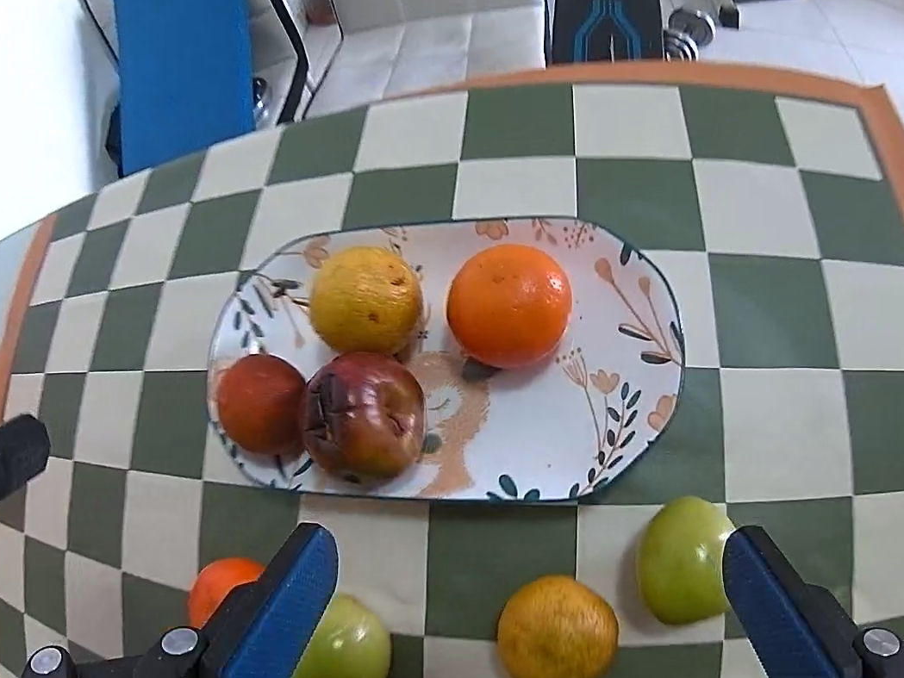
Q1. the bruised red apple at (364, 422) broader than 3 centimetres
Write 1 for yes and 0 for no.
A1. 1

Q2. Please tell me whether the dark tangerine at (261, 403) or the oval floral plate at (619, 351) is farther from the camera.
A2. The oval floral plate

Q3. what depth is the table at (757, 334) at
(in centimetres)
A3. Approx. 29.2 centimetres

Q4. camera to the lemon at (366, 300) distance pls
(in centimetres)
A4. Approx. 25.1 centimetres

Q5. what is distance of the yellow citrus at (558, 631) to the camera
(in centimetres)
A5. Approx. 21.1 centimetres

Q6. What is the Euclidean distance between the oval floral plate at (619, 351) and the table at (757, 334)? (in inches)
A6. Approx. 3.4 inches

